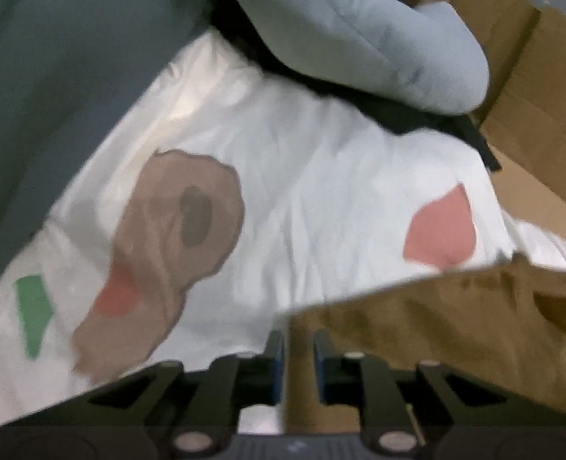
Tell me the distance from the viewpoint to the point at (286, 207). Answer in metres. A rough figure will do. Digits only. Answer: 0.20
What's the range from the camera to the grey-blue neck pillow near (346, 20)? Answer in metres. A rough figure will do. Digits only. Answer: 0.19
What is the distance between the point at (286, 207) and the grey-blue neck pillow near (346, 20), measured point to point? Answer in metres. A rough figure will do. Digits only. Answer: 0.13
